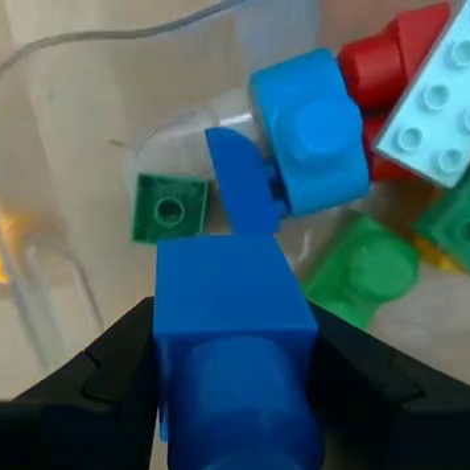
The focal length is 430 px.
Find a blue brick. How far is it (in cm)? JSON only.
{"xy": [312, 119], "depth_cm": 15.0}
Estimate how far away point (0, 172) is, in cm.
22.4
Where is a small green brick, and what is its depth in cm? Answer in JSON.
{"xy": [170, 202], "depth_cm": 19.0}
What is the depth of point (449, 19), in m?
0.16
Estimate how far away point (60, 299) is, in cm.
23.2
